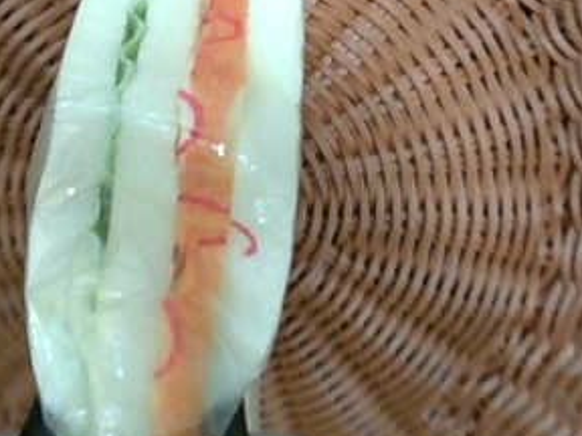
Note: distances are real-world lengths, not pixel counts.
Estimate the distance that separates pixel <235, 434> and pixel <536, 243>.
0.154m

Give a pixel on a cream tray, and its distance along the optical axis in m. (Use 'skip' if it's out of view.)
skip

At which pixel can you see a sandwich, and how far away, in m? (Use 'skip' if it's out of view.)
<172, 261>, 0.141m

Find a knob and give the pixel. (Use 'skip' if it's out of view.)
skip

